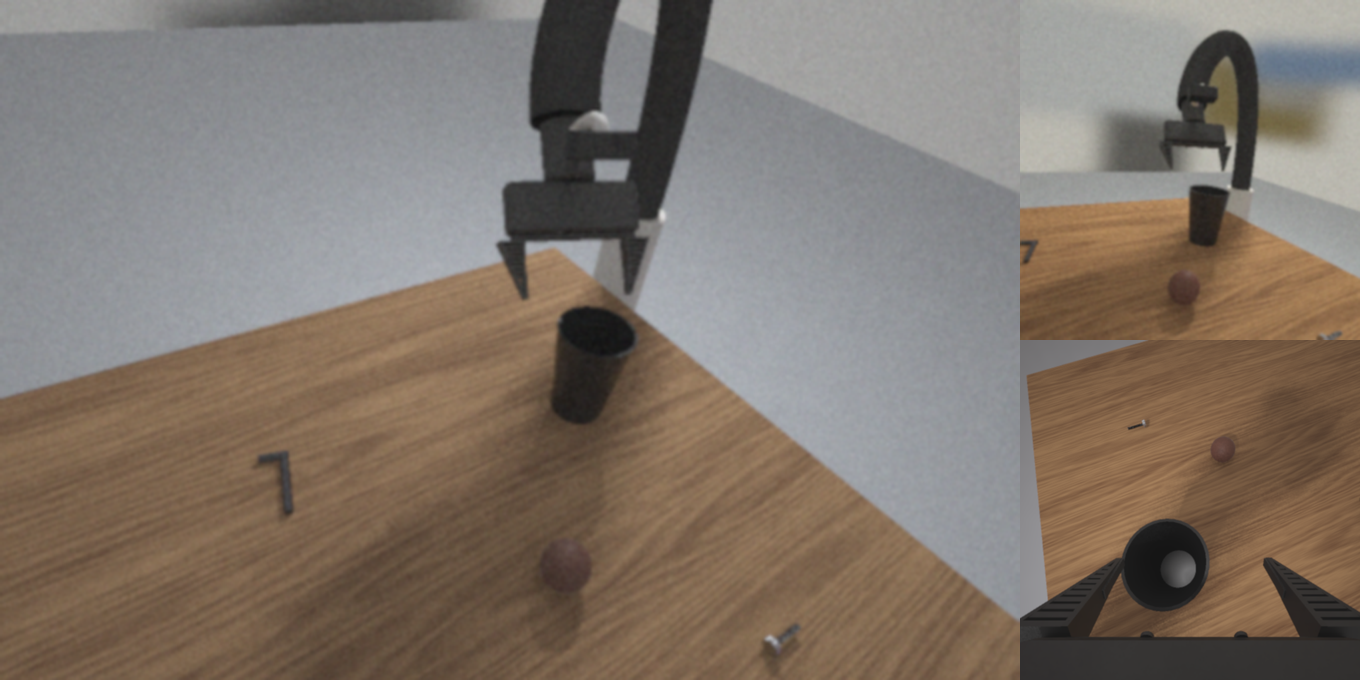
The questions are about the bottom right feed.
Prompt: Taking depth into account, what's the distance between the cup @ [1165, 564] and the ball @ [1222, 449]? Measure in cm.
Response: Roughly 20.2 centimetres

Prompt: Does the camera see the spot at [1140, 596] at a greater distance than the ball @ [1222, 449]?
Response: Nope

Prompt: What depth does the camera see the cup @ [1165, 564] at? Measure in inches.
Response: Roughly 10.2 inches

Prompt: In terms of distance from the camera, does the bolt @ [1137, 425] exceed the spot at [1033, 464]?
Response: Nope

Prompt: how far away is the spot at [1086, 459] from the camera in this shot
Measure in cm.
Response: Roughly 34.4 centimetres

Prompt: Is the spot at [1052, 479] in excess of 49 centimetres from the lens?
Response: Nope

